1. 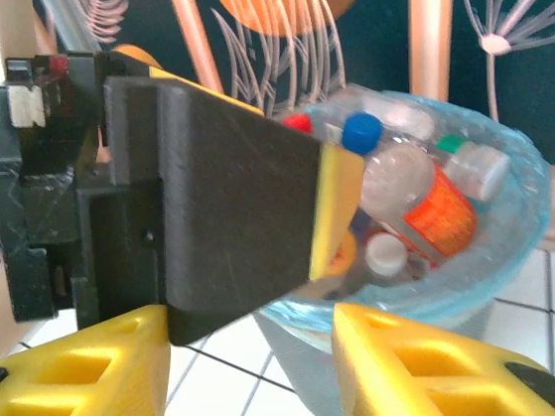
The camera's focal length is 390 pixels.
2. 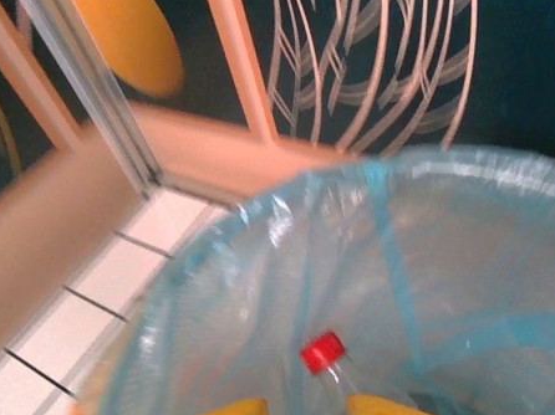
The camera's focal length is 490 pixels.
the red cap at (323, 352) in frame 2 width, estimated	20 mm.
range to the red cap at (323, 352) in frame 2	343 mm.
